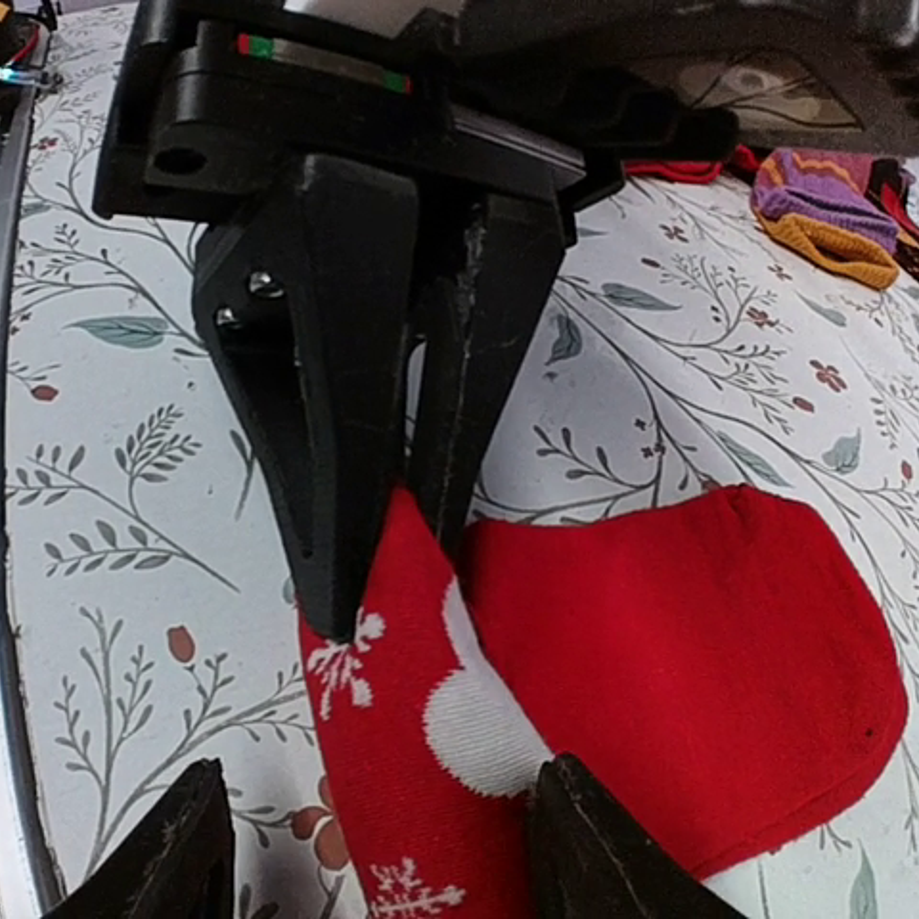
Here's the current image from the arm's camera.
- sideways and up-down gripper shift to the red sock near 433,751: Right by 0.7 cm, up by 1.0 cm.
